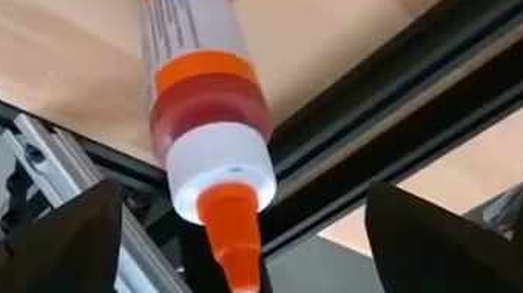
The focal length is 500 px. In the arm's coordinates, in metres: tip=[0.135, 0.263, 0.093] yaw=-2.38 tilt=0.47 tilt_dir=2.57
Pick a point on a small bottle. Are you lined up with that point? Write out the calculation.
Small bottle: at (210, 121)
Where the gripper would land: (217, 60)
Offset right in the image ~ -0.004 m
Offset up in the image ~ -0.006 m
Image right, in the arm's axes = (cos(yaw), sin(yaw)) = (cos(-2.38), sin(-2.38)) = (-0.724, -0.690)
Image up, in the arm's axes = (-sin(yaw), cos(yaw)) = (0.690, -0.724)
Move = offset right * image right + offset up * image up = -0.004 * (-0.724, -0.690) + (-0.006) * (0.690, -0.724) = (-0.001, 0.007) m
Target = tip + move = (0.135, 0.263) + (-0.001, 0.007) = (0.134, 0.270) m
Distance to move = sqrt((-0.001)**2 + 0.007**2) = 0.007 m
Lined up (within 0.02 m)? 0.007 < 0.02, so yes
